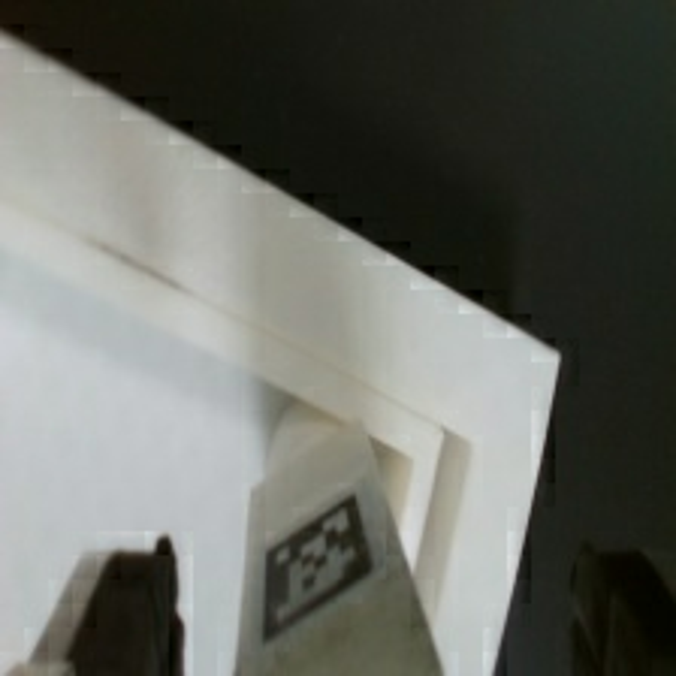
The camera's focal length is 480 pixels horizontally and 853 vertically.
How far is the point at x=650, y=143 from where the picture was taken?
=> Maybe 15.7 cm.
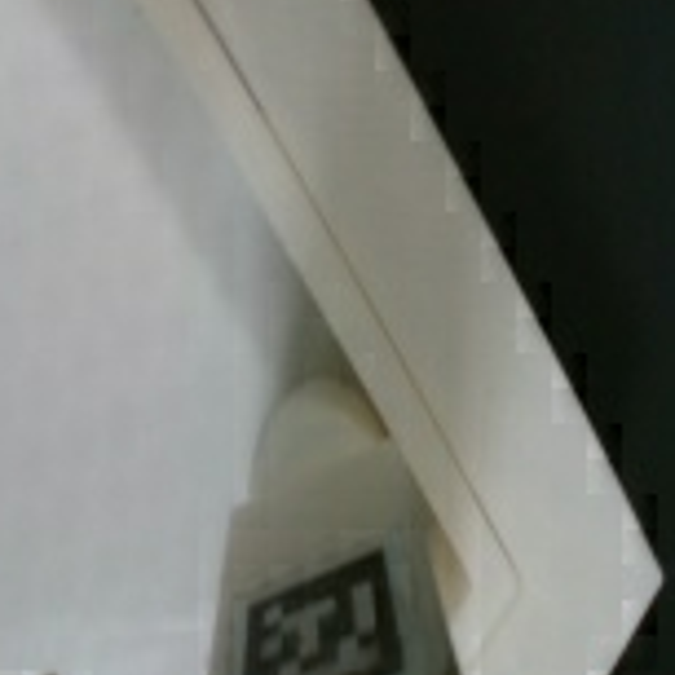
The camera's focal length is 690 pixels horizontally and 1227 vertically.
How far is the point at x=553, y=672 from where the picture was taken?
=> Maybe 13.6 cm.
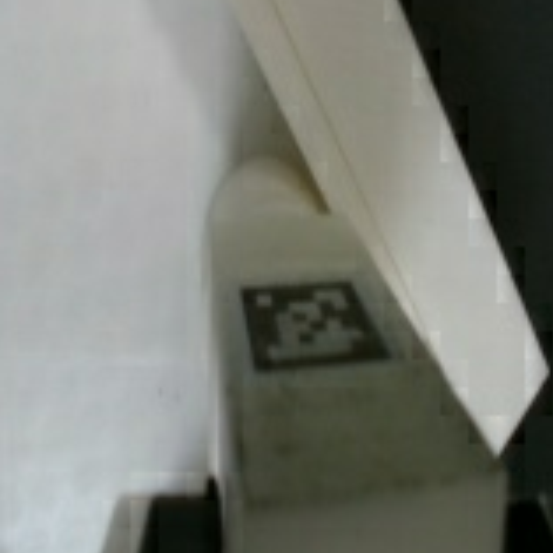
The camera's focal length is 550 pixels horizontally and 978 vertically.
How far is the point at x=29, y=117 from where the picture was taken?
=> Maybe 13.2 cm.
